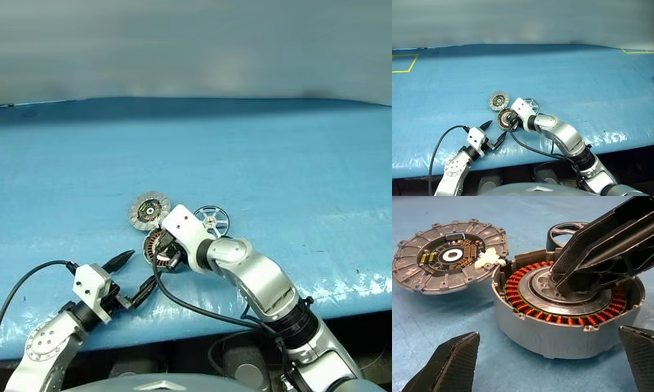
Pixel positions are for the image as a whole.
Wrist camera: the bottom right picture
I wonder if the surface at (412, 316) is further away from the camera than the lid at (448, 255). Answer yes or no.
no

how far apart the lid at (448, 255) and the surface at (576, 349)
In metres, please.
Somewhere around 0.125 m.

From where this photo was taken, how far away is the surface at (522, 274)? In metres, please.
I'd estimate 0.153 m.

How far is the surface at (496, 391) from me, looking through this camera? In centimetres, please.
That's 10.6 cm.

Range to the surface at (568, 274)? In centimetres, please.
11.4 cm, roughly.

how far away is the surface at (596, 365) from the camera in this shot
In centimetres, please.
About 12.0 cm.

